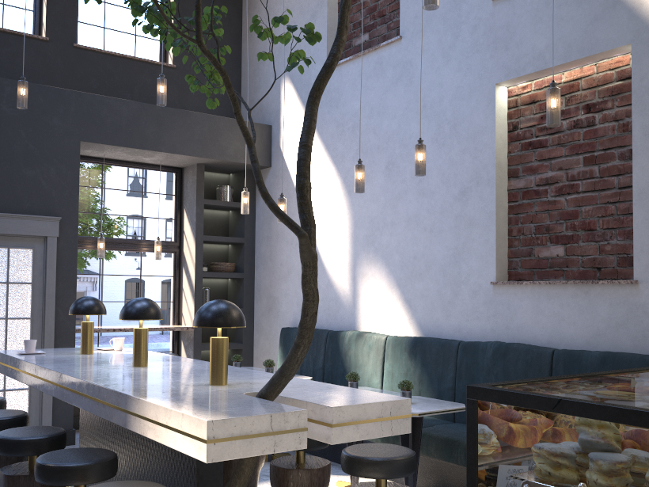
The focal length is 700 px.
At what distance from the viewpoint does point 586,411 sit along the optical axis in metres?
1.33

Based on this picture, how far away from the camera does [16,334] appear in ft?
21.5

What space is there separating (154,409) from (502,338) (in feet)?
11.1

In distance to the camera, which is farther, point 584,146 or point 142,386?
point 584,146

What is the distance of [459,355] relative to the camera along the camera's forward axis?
5.61m

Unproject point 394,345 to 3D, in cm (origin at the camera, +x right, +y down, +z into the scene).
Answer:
(62, 91, 623)

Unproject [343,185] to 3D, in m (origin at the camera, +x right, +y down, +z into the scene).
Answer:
(0.20, -0.59, 7.21)

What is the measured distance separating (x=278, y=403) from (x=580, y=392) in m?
1.58

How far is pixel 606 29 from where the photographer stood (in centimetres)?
491

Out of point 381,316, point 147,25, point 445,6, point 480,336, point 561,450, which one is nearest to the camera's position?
point 561,450

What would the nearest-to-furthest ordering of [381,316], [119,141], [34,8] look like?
[381,316] → [119,141] → [34,8]

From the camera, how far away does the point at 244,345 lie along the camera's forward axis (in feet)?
27.6

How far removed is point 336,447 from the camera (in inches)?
244

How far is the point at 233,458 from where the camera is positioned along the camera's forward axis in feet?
8.25

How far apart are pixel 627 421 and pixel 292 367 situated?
1.78 metres

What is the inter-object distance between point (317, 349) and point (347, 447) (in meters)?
3.66

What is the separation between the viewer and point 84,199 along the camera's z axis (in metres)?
7.78

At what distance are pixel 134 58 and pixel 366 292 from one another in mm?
3948

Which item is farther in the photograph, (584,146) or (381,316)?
(381,316)

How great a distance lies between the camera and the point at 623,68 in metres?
4.96

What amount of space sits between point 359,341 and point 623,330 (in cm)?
257

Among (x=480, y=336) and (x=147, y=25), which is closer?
(x=147, y=25)

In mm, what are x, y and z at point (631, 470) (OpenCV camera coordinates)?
(552, 409, 1256)
